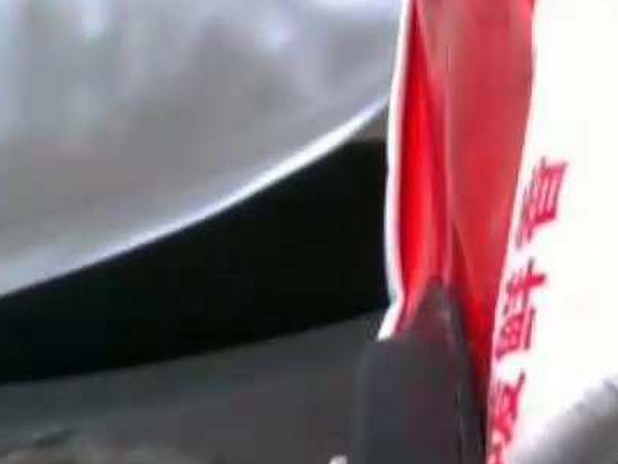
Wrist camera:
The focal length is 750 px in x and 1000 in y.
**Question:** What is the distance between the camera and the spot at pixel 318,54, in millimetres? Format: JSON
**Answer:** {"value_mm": 560}

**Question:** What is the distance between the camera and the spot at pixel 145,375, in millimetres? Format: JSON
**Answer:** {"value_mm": 718}

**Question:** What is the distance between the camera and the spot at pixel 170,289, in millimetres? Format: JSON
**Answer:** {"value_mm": 687}

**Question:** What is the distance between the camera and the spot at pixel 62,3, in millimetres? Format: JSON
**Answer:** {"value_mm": 571}

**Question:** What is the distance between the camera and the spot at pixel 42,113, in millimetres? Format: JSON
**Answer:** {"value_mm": 586}

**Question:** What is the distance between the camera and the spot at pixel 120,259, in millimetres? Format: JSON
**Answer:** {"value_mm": 665}

